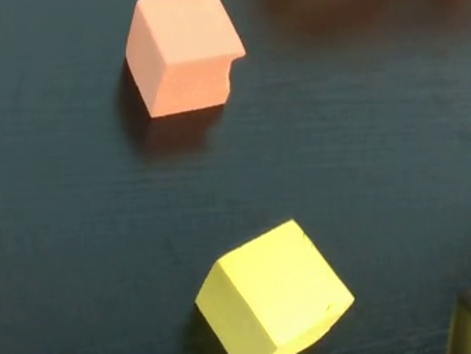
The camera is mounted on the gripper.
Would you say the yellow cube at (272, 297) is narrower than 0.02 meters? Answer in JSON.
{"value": false}
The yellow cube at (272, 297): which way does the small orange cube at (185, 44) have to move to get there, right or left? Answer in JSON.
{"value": "right"}
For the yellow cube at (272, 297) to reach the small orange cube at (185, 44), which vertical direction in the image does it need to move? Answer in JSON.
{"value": "up"}
